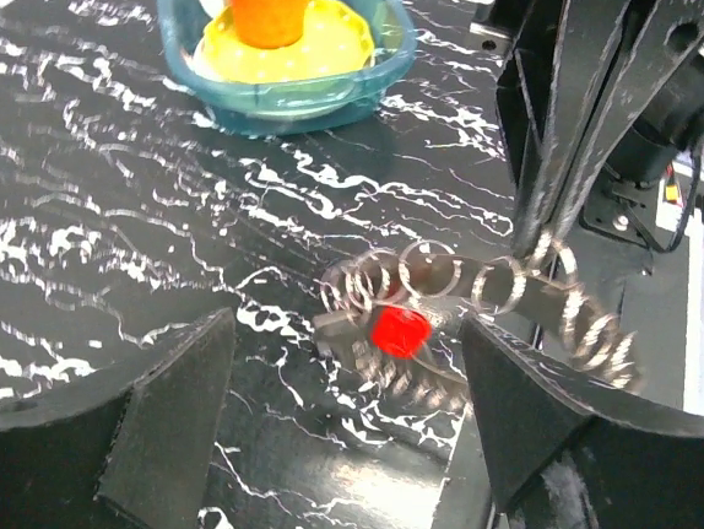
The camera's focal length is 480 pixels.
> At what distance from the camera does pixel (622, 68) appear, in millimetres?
The camera is 144 millimetres from pixel (622, 68).
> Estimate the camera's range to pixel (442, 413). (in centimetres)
That's 36.9 centimetres.
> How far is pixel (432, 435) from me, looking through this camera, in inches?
14.2 inches or so.
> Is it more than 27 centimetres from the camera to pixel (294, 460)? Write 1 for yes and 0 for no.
1
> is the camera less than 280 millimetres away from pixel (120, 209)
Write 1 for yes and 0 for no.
0
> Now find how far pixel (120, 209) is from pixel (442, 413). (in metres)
Best guess: 0.345 metres.
